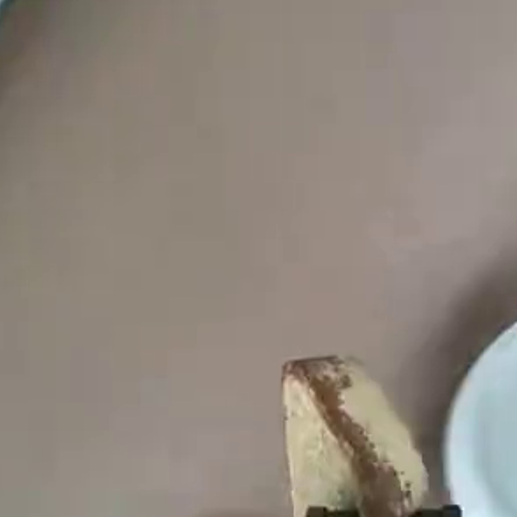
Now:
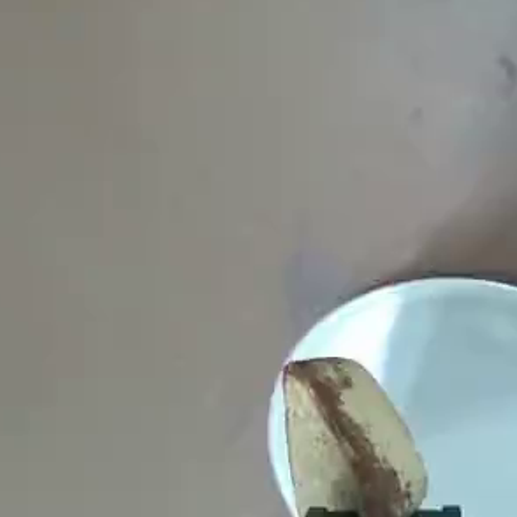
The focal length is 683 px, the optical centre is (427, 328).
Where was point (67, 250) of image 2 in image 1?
[318, 171]
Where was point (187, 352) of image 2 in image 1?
[391, 295]
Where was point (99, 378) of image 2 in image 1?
[286, 295]
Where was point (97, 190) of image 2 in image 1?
[377, 128]
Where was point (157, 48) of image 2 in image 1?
[498, 29]
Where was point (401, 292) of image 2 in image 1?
out of view
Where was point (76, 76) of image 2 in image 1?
[409, 27]
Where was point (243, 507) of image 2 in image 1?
hidden
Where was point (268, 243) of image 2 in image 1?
out of view
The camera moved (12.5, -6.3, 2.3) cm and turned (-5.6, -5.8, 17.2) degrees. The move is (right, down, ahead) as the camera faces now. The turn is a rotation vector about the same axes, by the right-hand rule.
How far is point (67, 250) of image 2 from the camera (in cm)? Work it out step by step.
Same point in image 1: (318, 171)
Lens distortion: small
Without the rotation = (318, 171) rotated by (5.6, 5.8, -17.2) degrees = (333, 133)
Parallax in x = 333 − 67 = 266 px
Pixels from centre = 333 − 427 = -94 px
Depth = (focal length × move right − pixels from centre × move ahead) / parallax = (683 × 12.5 − (-94) × 2.3) / 266 = (8537.5 − (-216.2)) / 266 = 8753.7 / 266 = 32.9 cm
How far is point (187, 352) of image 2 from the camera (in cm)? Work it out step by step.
Same point in image 1: (391, 295)
Lens distortion: small
Without the rotation = (391, 295) rotated by (5.6, 5.8, -17.2) degrees = (441, 230)
Parallax in x = 441 − 187 = 254 px
Pixels from centre = 441 − 427 = 14 px
Depth = (focal length × move right − pixels from centre × move ahead) / parallax = (683 × 12.5 − 14 × 2.3) / 254 = (8537.5 − 32.2) / 254 = 8505.3 / 254 = 33.5 cm
